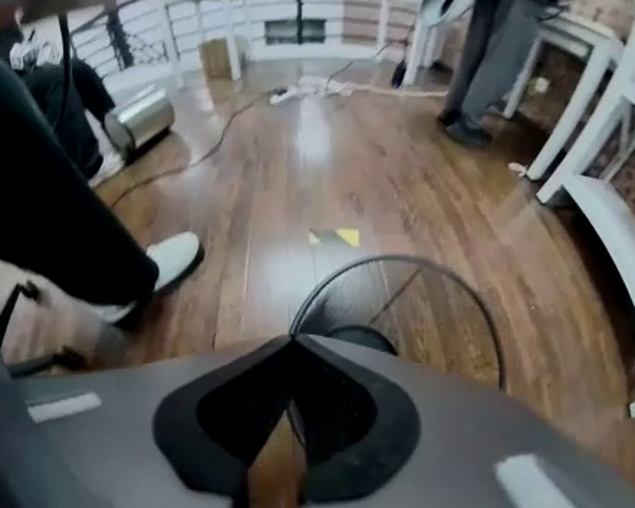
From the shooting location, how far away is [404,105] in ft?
3.619

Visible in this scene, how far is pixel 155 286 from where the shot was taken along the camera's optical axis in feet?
1.358

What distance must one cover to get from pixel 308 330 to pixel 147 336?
0.374m

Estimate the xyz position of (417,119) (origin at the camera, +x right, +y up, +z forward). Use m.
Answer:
(0.547, 0.705, 0.996)

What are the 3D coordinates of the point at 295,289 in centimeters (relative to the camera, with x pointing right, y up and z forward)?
(-5.0, -8.1, 49.5)

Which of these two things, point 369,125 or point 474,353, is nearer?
point 474,353

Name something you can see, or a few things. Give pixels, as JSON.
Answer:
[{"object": "wastebasket", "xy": [415, 260]}]

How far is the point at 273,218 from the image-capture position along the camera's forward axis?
0.604 metres

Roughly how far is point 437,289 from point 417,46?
6.236 ft

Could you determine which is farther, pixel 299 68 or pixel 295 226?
pixel 299 68

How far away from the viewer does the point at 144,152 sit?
822 mm

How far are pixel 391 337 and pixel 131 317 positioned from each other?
611 mm

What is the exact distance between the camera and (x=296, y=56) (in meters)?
1.937

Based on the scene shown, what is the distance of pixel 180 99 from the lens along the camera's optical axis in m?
1.228

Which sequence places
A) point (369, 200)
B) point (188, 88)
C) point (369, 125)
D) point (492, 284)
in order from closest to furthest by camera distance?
point (492, 284) → point (369, 200) → point (369, 125) → point (188, 88)

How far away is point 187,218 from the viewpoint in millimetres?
597

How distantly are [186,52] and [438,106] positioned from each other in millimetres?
2907

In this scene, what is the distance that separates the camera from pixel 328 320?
462 mm
